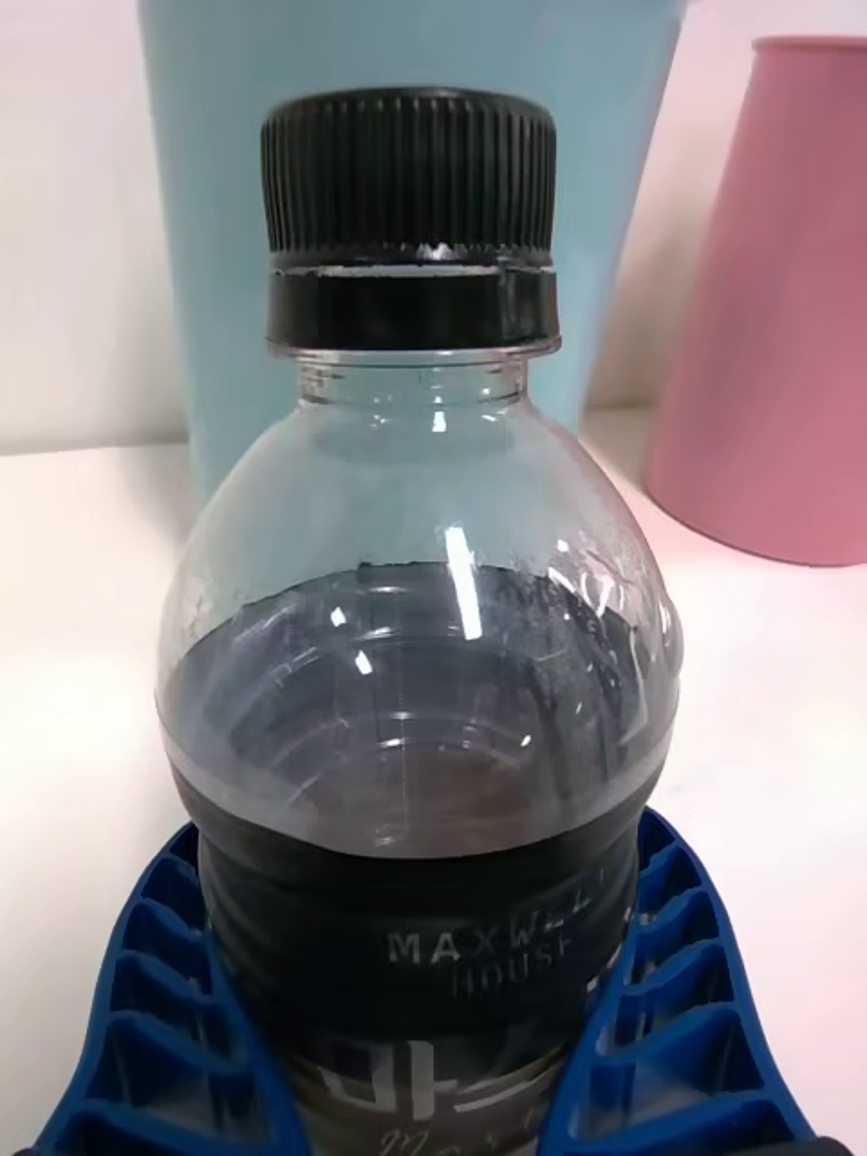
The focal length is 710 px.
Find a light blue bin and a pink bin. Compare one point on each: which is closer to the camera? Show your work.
Light blue bin: at (212, 82), depth ≈ 16.8 cm
Pink bin: at (763, 416), depth ≈ 34.7 cm
Compare the depths: 16.8 < 34.7
Closer: light blue bin
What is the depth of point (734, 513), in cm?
37.5
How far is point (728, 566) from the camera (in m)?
0.368
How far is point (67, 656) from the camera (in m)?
0.266
